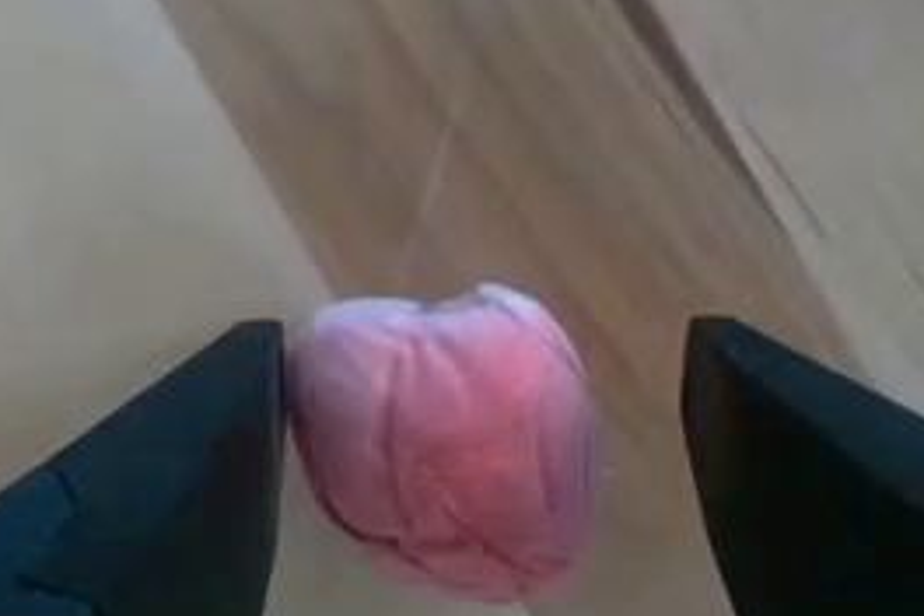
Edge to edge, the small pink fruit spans 2.9 cm.
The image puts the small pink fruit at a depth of 10.8 cm.
